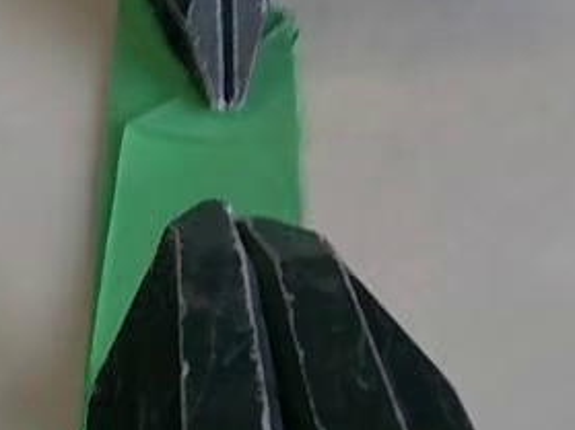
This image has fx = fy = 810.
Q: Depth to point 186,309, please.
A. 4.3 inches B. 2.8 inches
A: B
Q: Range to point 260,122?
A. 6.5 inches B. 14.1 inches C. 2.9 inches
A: A
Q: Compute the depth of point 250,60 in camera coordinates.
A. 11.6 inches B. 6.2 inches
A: B
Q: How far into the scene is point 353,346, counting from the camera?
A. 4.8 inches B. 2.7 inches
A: B
